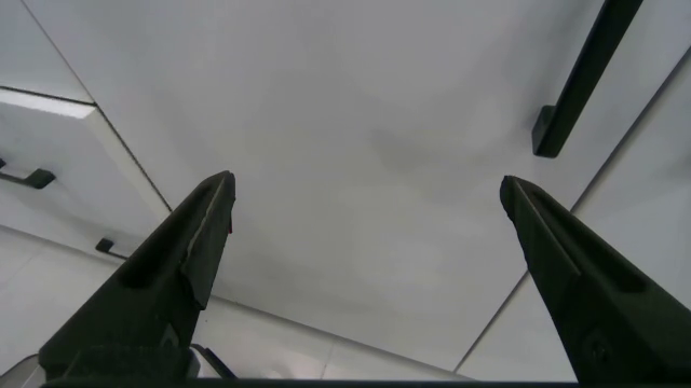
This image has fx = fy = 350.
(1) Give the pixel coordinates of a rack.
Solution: No rack visible.
(2) Taking depth into account, what's the distance between the point at <490, 80> and the point at <63, 80> (cm)?
Solution: Approx. 36.7 cm.
(3) Find any black door handle. Give the pixel, then the depth in cm.
Solution: <584, 74>, 15.8 cm
